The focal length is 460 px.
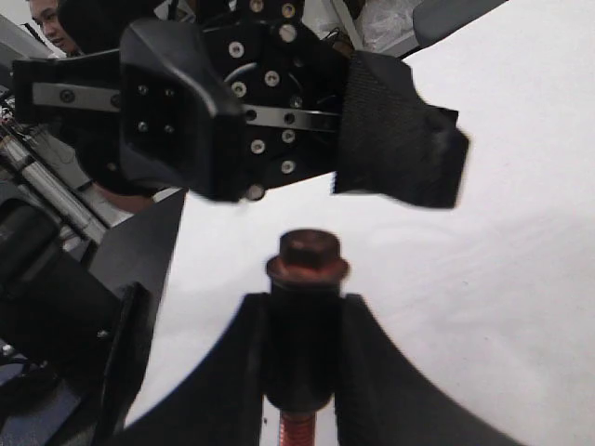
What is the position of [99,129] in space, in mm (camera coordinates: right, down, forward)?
(-75, -28, 171)

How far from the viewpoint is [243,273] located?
431 mm

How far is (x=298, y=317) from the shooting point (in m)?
0.103

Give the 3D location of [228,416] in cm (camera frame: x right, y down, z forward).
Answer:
(-1.1, 3.1, 6.5)

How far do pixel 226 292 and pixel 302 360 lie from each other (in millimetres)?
326

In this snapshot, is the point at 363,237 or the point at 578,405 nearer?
the point at 578,405

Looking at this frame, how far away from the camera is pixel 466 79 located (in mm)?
502

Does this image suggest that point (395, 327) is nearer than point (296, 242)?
No

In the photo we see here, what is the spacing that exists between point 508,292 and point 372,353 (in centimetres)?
22.0

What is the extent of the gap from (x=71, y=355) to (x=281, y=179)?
0.369m

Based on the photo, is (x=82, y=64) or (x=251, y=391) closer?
(x=251, y=391)

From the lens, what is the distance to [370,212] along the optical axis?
404 mm

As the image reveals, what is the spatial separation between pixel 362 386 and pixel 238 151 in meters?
0.063

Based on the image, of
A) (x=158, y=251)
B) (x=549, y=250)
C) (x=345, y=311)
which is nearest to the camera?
(x=345, y=311)

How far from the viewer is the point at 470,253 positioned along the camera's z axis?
0.311 m

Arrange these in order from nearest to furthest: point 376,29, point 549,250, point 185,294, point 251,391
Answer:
point 251,391, point 549,250, point 185,294, point 376,29

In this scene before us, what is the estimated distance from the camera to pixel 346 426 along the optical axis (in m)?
0.090

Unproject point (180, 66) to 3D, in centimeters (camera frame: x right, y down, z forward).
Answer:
(-3.0, -3.5, 11.5)

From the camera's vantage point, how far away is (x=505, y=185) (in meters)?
0.345

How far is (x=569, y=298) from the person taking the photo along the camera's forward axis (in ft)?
0.825

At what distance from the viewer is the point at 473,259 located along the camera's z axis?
305 millimetres

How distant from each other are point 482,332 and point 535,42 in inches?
14.27
